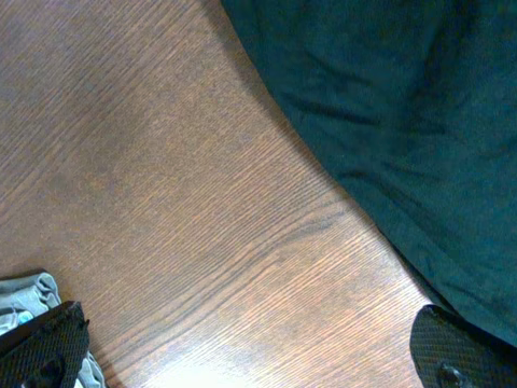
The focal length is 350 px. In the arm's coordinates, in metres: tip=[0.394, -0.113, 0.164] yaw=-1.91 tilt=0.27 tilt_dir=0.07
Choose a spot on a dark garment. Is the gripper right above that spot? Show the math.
Dark garment: pixel (435, 92)
Where the gripper would land: (275, 197)
Error right in the image ≈ 0.108 m
Error up in the image ≈ 0.076 m
Image right, in the arm's axes = (cos(yaw), sin(yaw)) = (cos(-1.91), sin(-1.91)) = (-0.333, -0.943)
Image up, in the arm's axes = (-sin(yaw), cos(yaw)) = (0.943, -0.333)
Move = error right · image right + error up · image up = 0.108 · (-0.333, -0.943) + 0.076 · (0.943, -0.333) = (0.036, -0.127) m
Goal = tip + move = (0.394, -0.113) + (0.036, -0.127) = (0.430, -0.240) m
Length of the move = √(0.036² + (-0.127)²) = 0.132 m
Lined up (within 0.02 m)? 0.132 ≥ 0.02, so no
